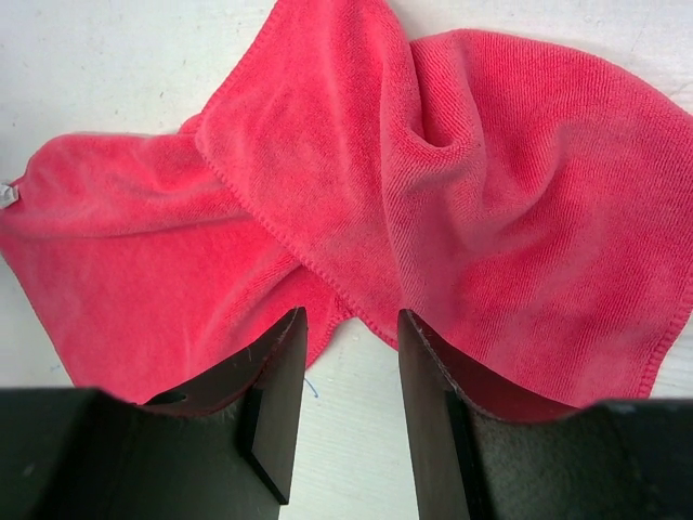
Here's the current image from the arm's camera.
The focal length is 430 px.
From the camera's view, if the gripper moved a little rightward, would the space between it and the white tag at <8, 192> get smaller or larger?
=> larger
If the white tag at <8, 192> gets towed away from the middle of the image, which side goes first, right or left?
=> left
